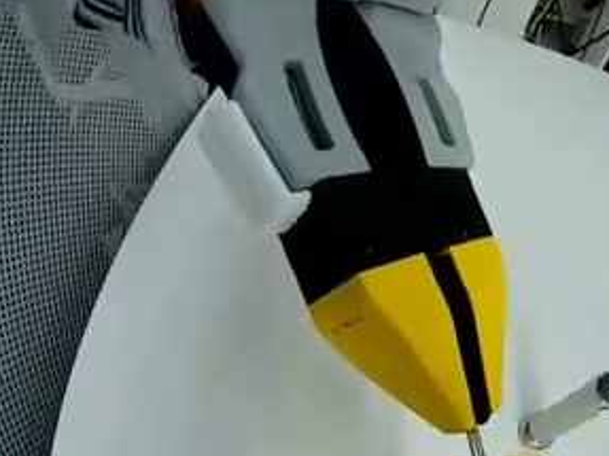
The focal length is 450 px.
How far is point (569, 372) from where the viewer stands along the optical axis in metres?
0.189

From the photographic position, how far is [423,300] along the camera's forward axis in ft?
0.311

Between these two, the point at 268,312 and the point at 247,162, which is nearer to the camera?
the point at 247,162

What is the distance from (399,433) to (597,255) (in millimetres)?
175

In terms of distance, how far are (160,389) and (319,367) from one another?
74 millimetres

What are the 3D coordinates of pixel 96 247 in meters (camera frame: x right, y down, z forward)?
(-0.130, 0.009, 0.254)

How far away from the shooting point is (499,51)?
39.9 centimetres

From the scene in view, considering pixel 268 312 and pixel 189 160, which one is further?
pixel 189 160

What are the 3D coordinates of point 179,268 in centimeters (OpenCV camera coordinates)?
(-6.5, 1.9, 22.4)

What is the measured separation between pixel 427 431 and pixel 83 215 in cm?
22.1

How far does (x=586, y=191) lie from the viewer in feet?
0.907

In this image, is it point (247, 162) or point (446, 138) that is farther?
point (446, 138)

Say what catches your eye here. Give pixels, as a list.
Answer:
- small cotter pin (480, 454)

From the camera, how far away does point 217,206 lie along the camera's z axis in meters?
0.250

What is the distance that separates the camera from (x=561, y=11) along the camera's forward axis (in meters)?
1.945

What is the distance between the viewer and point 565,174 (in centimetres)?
28.6

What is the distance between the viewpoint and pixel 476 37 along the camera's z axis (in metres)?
0.415

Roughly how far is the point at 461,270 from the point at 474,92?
285 millimetres
